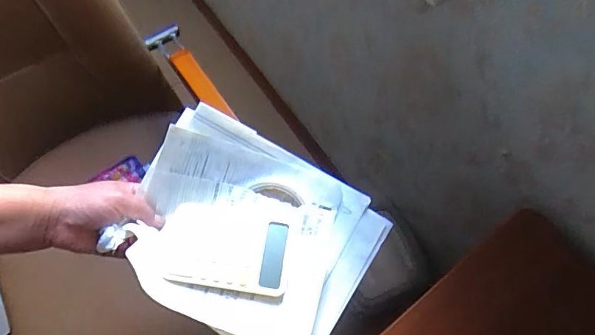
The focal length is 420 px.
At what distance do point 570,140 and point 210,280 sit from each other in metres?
0.414

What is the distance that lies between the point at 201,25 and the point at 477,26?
54.41 inches

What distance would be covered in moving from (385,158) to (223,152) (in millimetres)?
528

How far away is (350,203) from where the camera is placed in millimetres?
483

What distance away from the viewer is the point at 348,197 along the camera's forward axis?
0.483 m

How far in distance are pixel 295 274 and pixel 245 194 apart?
0.351ft

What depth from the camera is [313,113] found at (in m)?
1.249

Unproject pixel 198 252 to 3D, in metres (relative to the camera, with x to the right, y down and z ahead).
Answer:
(-0.104, 0.090, 0.445)

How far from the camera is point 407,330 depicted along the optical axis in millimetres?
475

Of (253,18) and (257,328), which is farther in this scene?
(253,18)

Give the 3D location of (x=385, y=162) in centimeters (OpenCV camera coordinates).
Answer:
(19.4, -1.1, 93.1)

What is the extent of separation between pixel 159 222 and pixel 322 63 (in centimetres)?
69.2

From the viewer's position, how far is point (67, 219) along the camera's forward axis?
41.7 cm

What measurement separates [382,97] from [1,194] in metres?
0.569

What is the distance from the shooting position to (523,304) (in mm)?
466

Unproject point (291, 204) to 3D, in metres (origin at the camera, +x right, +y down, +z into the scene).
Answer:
(-0.007, 0.042, 0.483)

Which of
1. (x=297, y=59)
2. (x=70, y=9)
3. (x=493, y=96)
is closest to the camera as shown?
(x=493, y=96)

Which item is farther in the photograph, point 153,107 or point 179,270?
point 153,107

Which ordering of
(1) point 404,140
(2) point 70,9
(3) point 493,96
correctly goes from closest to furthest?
(3) point 493,96 < (2) point 70,9 < (1) point 404,140

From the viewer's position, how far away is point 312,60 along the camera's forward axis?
1079 millimetres

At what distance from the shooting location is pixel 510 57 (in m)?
0.467

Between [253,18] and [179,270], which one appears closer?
[179,270]

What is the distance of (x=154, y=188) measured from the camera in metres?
0.471
